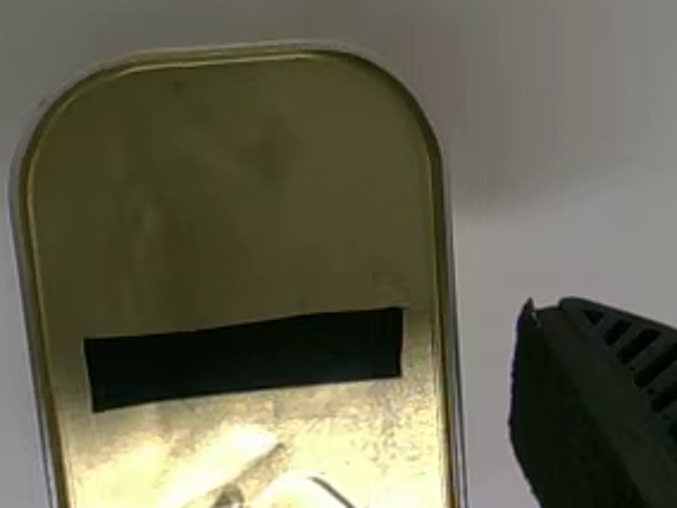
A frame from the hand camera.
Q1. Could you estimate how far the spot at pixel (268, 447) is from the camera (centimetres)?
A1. 12.9

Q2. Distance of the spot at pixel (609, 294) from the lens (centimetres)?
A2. 18.4

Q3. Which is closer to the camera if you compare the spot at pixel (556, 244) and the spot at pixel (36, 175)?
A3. spot at pixel (36, 175)

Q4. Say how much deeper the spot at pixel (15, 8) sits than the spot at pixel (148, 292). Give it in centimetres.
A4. 3.6

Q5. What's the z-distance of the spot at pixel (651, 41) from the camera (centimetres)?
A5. 17.9

